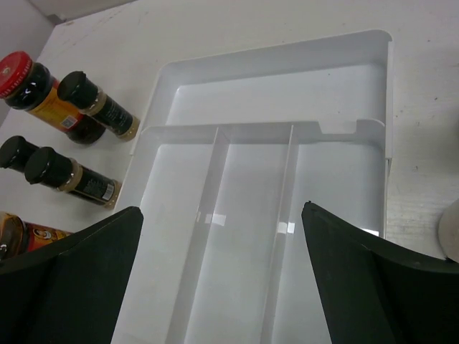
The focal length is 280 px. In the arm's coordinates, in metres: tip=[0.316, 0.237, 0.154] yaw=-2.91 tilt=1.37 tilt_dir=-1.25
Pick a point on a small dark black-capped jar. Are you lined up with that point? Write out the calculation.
Small dark black-capped jar: pixel (50, 168)
Where the gripper would land if it went straight down: (281, 253)
Gap right in the image ≈ -0.203 m
Gap up in the image ≈ 0.084 m
Image right, in the arm's axes = (cos(yaw), sin(yaw)) = (cos(-2.91), sin(-2.91)) = (-0.973, -0.230)
Image up, in the arm's axes = (-sin(yaw), cos(yaw)) = (0.230, -0.973)
Move = gap right · image right + gap up · image up = -0.203 · (-0.973, -0.230) + 0.084 · (0.230, -0.973) = (0.217, -0.035) m
Goal = tip + move = (0.316, 0.237) + (0.217, -0.035) = (0.533, 0.202) m
Distance to move = √(0.217² + (-0.035)²) = 0.220 m
Lined up (within 0.02 m)? 0.220 ≥ 0.02, so no
